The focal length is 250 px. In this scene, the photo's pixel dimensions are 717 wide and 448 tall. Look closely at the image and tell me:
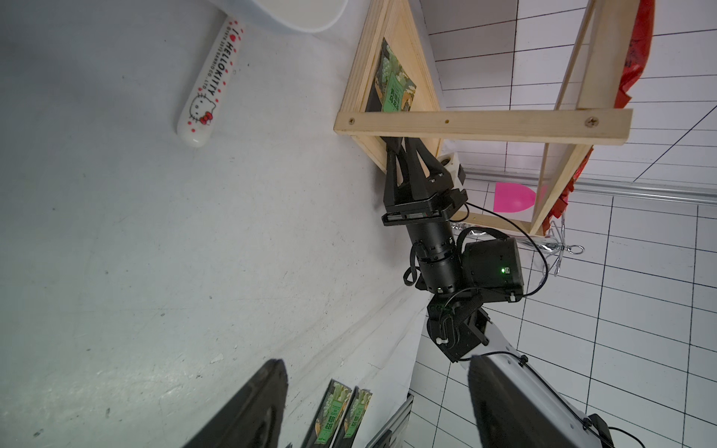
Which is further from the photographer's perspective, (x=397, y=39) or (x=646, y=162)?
(x=646, y=162)

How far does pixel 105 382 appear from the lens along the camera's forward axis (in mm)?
135

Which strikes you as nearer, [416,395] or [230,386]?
[230,386]

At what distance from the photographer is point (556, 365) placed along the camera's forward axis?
667 mm

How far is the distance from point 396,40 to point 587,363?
82.2 centimetres

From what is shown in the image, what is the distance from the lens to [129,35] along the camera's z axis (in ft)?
0.40

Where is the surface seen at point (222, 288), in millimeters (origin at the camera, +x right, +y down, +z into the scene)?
(-109, 44, 185)

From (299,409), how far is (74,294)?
0.25 m

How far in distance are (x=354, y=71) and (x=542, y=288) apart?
0.76 metres

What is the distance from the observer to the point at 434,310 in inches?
12.28

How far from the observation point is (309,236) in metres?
0.26

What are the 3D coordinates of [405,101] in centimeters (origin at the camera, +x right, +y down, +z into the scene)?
(4.8, -16.1, 35.0)

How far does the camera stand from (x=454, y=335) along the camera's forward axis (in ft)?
0.99

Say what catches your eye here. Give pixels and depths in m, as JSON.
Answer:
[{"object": "white tube", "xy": [207, 83], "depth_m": 0.151}]

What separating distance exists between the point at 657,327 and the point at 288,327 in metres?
0.86

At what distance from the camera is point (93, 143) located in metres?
0.12

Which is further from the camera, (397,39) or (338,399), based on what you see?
(338,399)

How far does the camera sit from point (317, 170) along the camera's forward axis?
0.25 m
